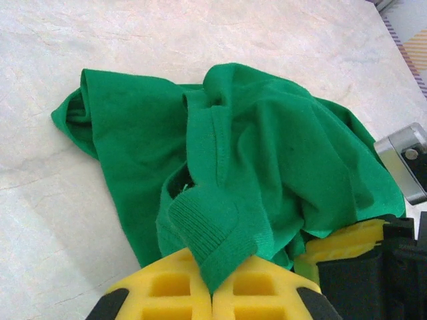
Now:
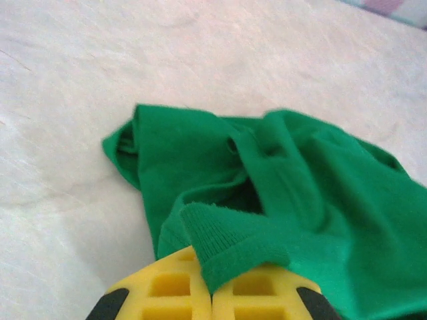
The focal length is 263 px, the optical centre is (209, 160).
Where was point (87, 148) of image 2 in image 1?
[35, 122]
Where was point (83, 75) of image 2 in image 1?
[23, 50]
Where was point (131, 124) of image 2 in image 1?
[80, 92]
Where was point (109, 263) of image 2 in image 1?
[72, 235]
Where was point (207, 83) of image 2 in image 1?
[159, 54]
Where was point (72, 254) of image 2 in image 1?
[29, 230]
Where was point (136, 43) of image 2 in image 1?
[80, 17]
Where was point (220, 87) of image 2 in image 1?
[173, 57]
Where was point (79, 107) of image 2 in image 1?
[23, 81]
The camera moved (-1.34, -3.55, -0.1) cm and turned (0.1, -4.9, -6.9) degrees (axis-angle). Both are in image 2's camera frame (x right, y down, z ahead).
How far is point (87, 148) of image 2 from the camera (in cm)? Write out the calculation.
In image 1: (35, 122)
Lens distortion: small
With the camera's turn undone = (35, 122) rotated by (-0.1, 4.9, 6.9) degrees = (71, 106)
Disparity in y = 106 - 148 = -42 px
Pixels from centre = 106 - 160 = -54 px
Depth = (focal length * move down - pixels from centre * move ahead) / disparity = (263 * (-3.55) - (-54) * (-0.1)) / (-42) = (-933.65 - 5.4) / (-42) = -939.05 / (-42) = 22.4 cm
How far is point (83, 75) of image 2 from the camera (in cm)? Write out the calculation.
In image 1: (23, 50)
Lens distortion: small
With the camera's turn undone = (23, 50) rotated by (-0.1, 4.9, 6.9) degrees = (68, 37)
Disparity in y = 37 - 75 = -38 px
Pixels from centre = 37 - 160 = -123 px
Depth = (focal length * move down - pixels from centre * move ahead) / disparity = (263 * (-3.55) - (-123) * (-0.1)) / (-38) = (-933.65 - 12.3) / (-38) = -945.95 / (-38) = 24.9 cm
